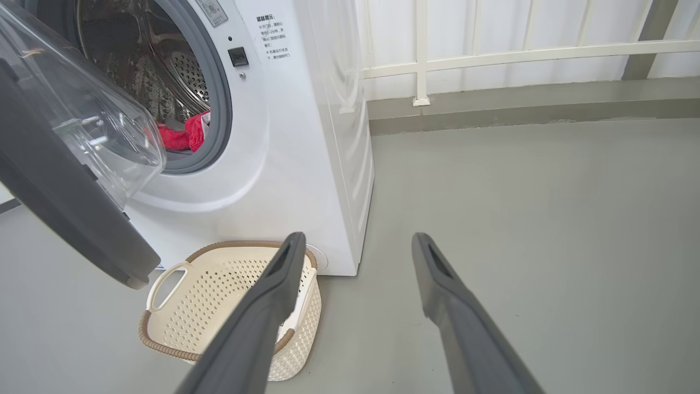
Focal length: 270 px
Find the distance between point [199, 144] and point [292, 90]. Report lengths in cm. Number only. 26.2
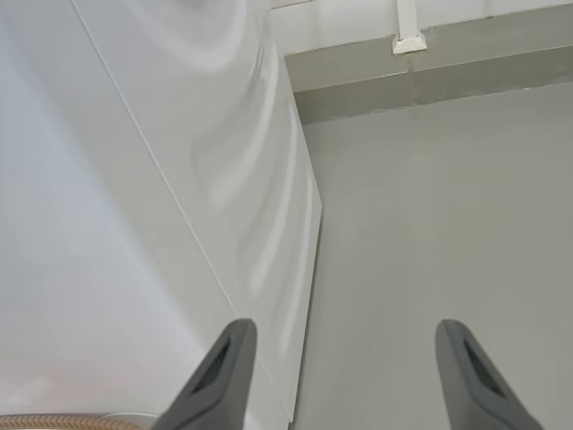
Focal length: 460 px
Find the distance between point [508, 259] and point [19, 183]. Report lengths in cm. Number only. 56.4
